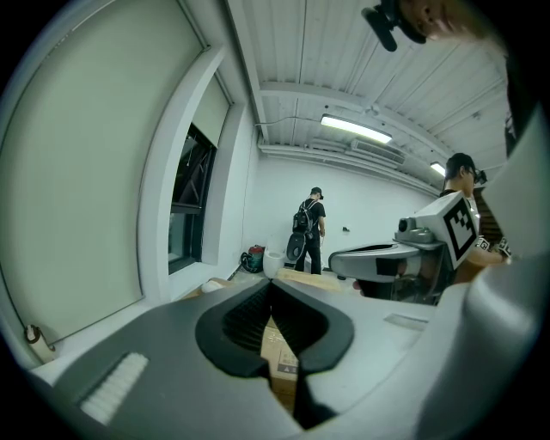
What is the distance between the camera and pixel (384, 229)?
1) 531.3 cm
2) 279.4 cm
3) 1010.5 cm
2)
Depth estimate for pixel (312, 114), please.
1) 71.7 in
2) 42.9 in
1)
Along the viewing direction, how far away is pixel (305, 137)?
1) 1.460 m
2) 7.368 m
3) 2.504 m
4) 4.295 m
3)
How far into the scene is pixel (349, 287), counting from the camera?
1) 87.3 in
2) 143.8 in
1)
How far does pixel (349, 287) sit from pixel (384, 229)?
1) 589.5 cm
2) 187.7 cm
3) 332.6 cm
2)
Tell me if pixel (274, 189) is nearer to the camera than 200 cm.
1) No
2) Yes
1)
